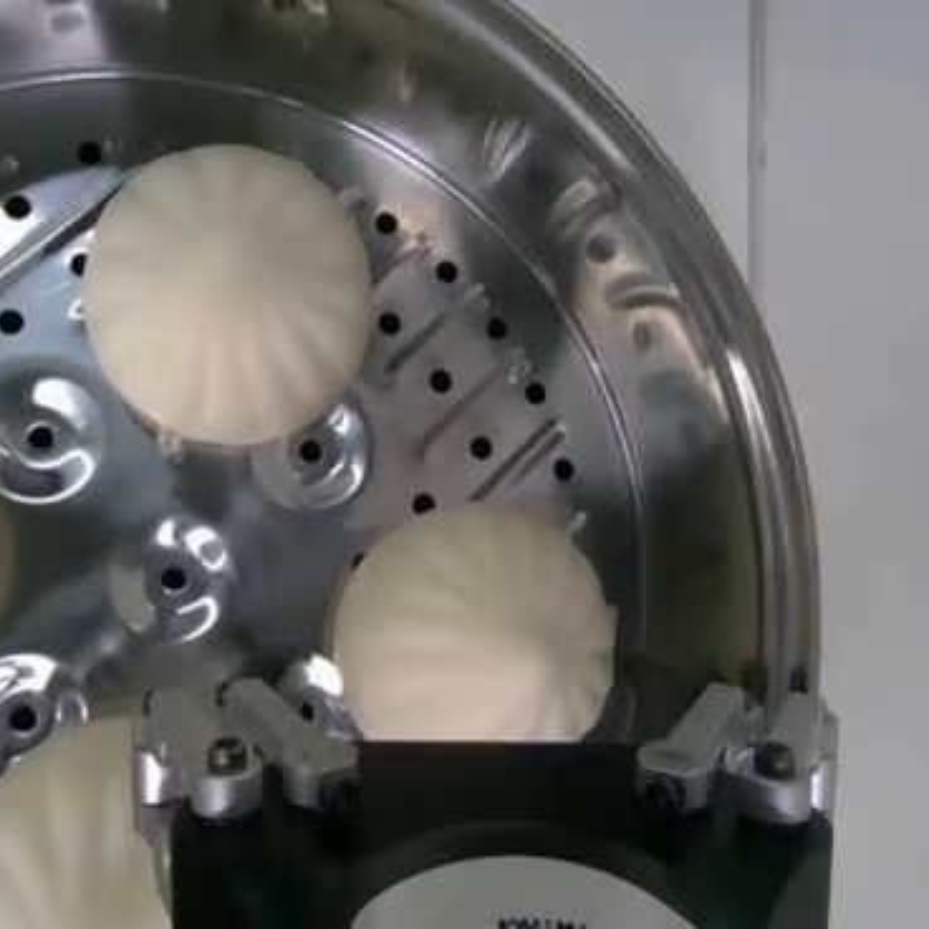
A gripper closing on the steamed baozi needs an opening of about 7.1 centimeters.
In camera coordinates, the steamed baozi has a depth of 19.2 centimeters.
